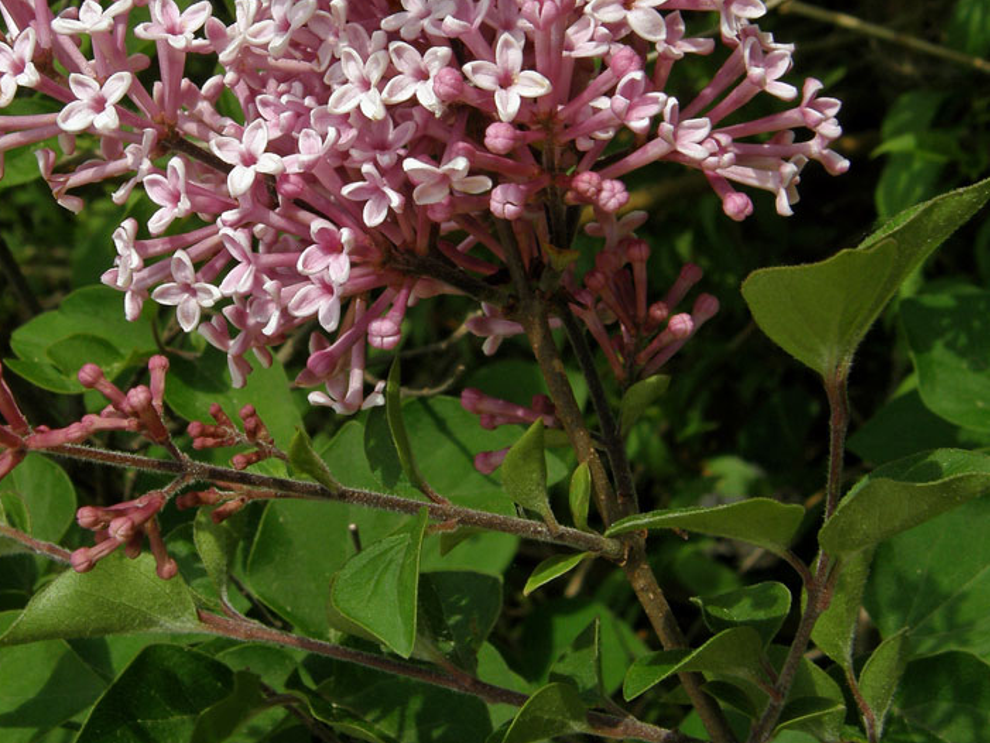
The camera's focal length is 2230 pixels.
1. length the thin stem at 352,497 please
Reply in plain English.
Somewhere around 0.062 m.
